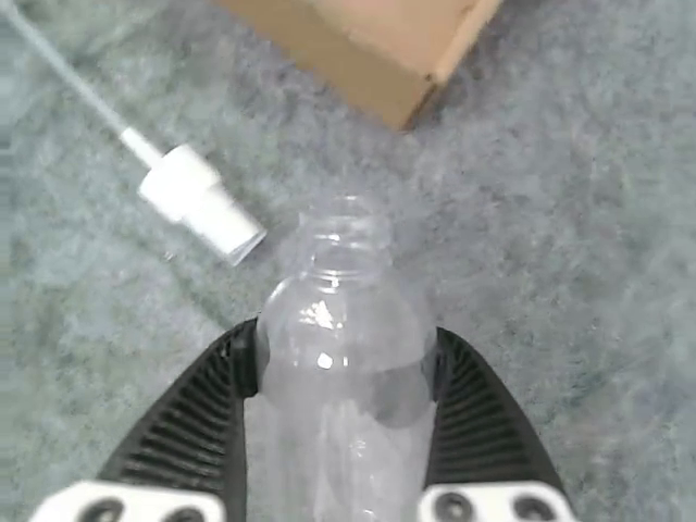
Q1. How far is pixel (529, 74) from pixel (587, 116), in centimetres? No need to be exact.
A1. 3

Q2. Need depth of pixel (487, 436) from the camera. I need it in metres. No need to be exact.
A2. 0.09

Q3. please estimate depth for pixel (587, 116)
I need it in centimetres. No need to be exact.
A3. 21

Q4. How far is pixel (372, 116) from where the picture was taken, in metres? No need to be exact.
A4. 0.20

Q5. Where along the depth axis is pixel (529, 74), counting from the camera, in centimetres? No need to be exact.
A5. 21

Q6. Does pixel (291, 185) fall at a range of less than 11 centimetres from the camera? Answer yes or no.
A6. No

